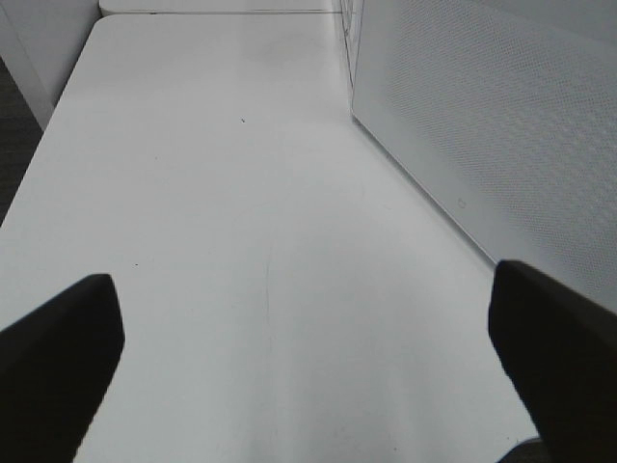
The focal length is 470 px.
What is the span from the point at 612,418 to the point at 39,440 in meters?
0.100

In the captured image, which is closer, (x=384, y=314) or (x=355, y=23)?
(x=384, y=314)

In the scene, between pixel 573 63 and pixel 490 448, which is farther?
pixel 490 448

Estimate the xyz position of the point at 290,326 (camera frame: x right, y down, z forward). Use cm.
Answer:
(-1.3, 9.5, 39.0)

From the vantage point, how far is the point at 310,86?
595mm

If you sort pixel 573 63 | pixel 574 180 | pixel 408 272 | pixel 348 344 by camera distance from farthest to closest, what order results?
pixel 408 272
pixel 348 344
pixel 574 180
pixel 573 63

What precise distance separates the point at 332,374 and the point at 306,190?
190 millimetres

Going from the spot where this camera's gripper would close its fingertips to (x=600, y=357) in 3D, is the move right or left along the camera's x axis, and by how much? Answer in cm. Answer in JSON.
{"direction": "right", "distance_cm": 5.0}

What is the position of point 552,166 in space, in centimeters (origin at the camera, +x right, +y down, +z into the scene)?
(16.6, -3.0, 32.3)

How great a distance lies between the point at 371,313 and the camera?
0.398 meters

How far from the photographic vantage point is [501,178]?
37.0 centimetres

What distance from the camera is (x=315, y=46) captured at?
0.649m

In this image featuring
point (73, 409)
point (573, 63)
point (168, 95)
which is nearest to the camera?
point (73, 409)

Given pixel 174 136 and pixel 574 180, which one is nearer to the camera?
pixel 574 180

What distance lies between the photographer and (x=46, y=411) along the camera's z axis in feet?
0.296

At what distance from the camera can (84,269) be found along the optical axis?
0.422 metres

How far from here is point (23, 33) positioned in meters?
0.504

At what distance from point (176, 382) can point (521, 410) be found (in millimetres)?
255

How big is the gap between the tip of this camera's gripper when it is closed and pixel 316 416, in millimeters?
254

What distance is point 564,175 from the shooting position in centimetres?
31.7

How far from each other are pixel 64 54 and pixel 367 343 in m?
0.506

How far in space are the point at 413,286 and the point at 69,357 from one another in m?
0.349

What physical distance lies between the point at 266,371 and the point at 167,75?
1.332 ft

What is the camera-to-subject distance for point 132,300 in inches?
15.88

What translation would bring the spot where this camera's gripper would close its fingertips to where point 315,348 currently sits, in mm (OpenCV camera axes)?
(7, 78, 257)

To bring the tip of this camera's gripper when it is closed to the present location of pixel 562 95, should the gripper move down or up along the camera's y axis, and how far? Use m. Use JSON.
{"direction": "up", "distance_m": 0.102}

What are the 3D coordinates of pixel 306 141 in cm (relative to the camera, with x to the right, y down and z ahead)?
(-0.1, -7.7, 53.2)
